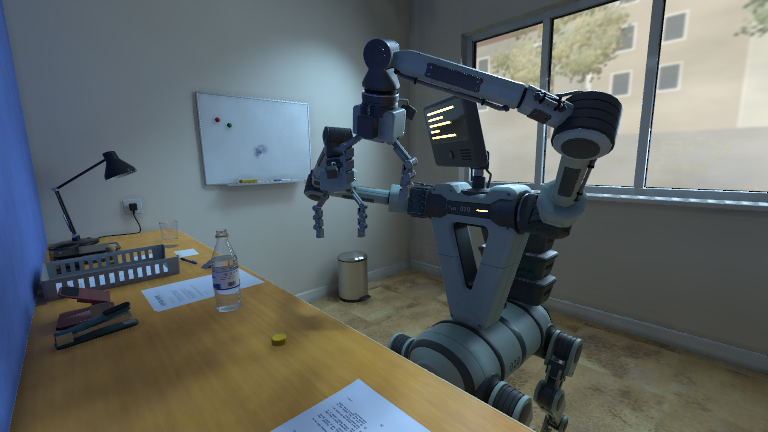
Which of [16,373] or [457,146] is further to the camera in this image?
[457,146]

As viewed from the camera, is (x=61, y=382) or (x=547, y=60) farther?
(x=547, y=60)

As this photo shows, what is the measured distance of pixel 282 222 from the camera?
2.524 m

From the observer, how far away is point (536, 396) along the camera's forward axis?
1085 millimetres

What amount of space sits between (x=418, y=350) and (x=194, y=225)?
5.768 feet

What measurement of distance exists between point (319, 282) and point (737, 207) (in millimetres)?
2644

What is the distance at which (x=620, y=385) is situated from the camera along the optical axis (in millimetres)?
1693

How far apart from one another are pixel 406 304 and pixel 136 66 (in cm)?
230.5

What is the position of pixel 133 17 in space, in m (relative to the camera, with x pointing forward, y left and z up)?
(1.808, 1.338, 1.060)

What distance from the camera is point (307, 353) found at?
68.7 centimetres

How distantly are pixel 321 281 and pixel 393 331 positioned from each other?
0.839 m

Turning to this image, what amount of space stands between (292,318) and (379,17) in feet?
9.470

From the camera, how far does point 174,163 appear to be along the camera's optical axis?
2.010m

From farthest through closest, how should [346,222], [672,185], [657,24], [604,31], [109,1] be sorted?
[604,31] > [672,185] > [346,222] > [657,24] > [109,1]

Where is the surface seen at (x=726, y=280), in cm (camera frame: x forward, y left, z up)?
(183.3, -185.4, -34.9)

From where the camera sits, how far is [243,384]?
23.42 inches

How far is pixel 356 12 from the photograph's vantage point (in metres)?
2.769

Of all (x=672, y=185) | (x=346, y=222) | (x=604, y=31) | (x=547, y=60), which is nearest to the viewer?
(x=547, y=60)

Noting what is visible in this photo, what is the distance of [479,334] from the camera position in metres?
0.967

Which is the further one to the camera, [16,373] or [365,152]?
[365,152]

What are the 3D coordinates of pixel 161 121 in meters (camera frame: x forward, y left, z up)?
(1.943, 1.277, 0.542)

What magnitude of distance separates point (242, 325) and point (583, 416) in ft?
5.027

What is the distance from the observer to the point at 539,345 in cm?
110.3
